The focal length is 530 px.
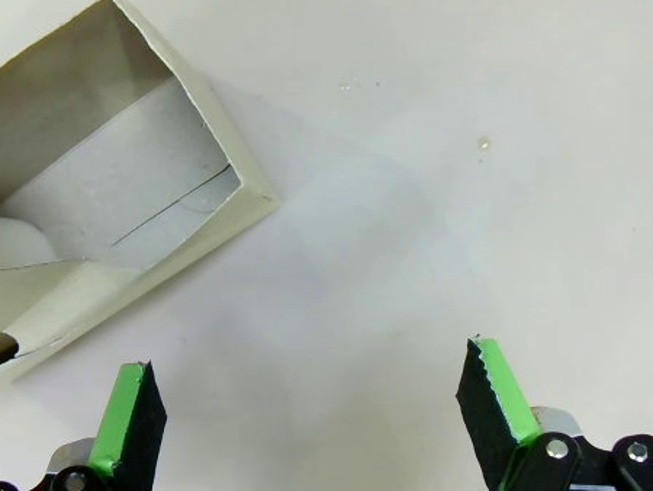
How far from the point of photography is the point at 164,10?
25.0 centimetres

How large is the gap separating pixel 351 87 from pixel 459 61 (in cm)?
5.5

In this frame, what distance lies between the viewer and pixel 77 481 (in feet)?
0.278

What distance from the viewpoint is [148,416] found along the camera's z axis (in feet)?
0.389

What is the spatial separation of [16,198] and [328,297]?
0.175 m

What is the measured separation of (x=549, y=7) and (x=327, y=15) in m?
0.116

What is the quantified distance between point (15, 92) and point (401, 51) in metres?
0.175

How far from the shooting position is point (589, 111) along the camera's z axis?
23.5 cm

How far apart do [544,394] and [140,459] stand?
195mm

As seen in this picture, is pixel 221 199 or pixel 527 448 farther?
pixel 221 199

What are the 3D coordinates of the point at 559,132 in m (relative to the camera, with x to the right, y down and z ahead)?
(0.114, -0.054, 0.236)

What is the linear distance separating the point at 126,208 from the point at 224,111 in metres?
0.068

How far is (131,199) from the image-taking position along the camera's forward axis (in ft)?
0.811

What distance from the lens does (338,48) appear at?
0.244m

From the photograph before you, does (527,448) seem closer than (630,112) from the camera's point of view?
Yes

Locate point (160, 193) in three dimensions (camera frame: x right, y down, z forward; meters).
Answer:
(-0.081, -0.025, 0.246)

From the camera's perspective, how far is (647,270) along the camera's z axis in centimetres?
23.1

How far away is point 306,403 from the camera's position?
0.240 metres

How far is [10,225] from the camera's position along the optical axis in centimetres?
22.6

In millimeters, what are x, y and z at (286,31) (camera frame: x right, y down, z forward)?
(-18, -106, 245)

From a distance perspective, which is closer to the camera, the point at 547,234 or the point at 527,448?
the point at 527,448
